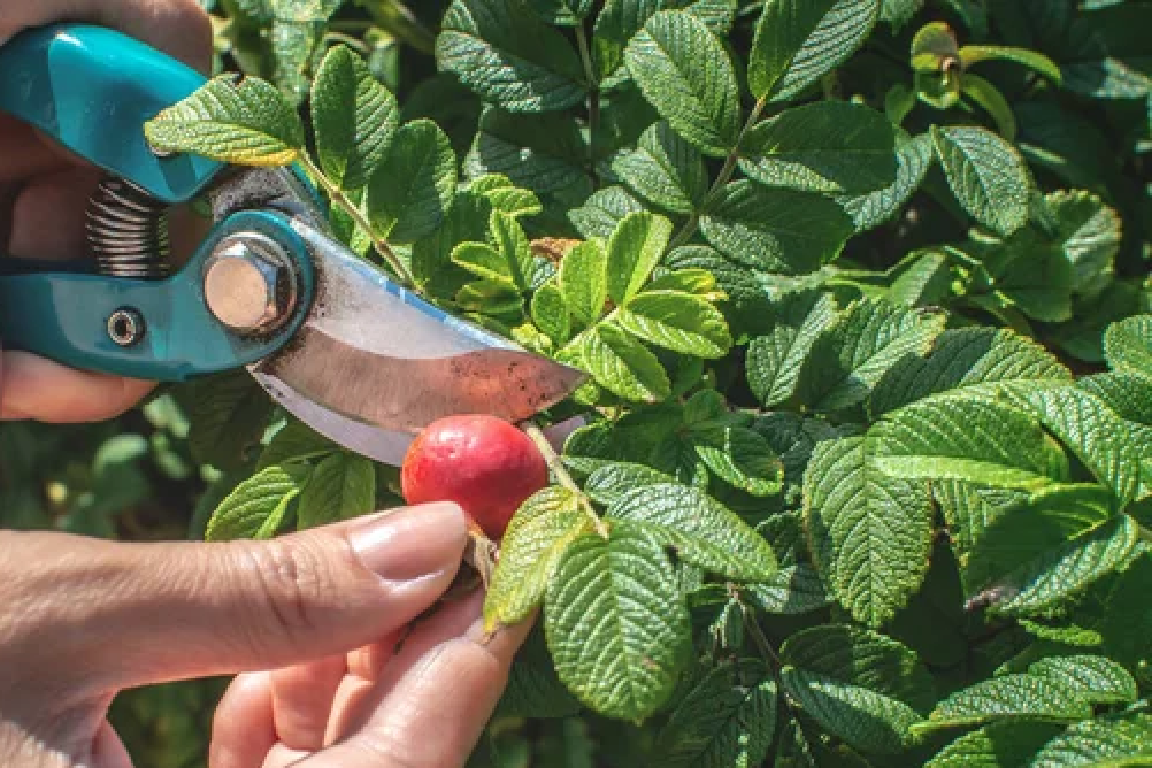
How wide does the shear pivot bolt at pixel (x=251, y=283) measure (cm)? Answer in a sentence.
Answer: Width-wise, the shear pivot bolt at pixel (x=251, y=283) comes in at 1.5 centimetres.
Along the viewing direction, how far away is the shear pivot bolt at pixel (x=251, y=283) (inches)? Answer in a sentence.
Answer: The distance from the camera to the shear pivot bolt at pixel (x=251, y=283) is 11.7 inches.
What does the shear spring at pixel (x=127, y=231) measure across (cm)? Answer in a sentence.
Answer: To grasp the shear spring at pixel (x=127, y=231), the gripper must open about 1.3 centimetres.
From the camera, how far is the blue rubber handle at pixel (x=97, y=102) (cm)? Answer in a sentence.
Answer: The blue rubber handle at pixel (x=97, y=102) appears at a camera distance of 30.4 centimetres.
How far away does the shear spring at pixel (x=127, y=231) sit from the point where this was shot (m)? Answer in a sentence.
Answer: Relative to the camera, the shear spring at pixel (x=127, y=231) sits at a depth of 0.318 metres.
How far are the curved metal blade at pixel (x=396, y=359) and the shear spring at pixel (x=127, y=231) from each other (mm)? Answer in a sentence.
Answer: The direct distance between the curved metal blade at pixel (x=396, y=359) and the shear spring at pixel (x=127, y=231) works out to 54 millimetres.
